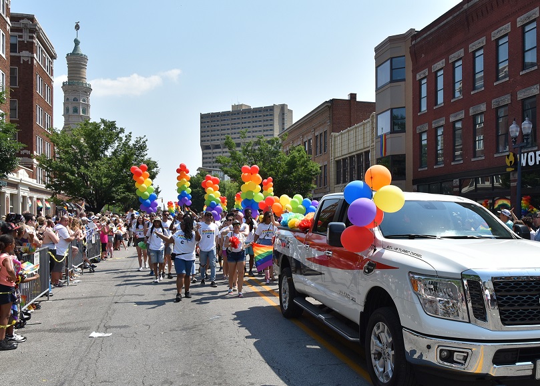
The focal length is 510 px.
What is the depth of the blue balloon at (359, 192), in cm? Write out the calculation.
Opposite edges: (343, 195), (370, 188)
Actual size ≈ 34.6 cm
Apparent size = √((370 − 343)² + (195 − 188)²) = 28 px
Depth = focal length × actual size / apparent size = 510 × 34.6 / 28 = 630.2 cm
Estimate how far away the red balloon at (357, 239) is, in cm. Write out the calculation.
Opposite edges: (340, 239), (374, 239)
Actual size ≈ 37.5 cm
Apparent size = 374 − 340 = 34 px
Depth = focal length × actual size / apparent size = 510 × 37.5 / 34 = 562.5 cm
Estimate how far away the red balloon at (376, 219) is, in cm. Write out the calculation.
Opposite edges: (379, 208), (368, 228)
Actual size ≈ 26.3 cm
Apparent size = √((379 − 368)² + (228 − 208)²) = 23 px
Depth = focal length × actual size / apparent size = 510 × 26.3 / 23 = 583.2 cm
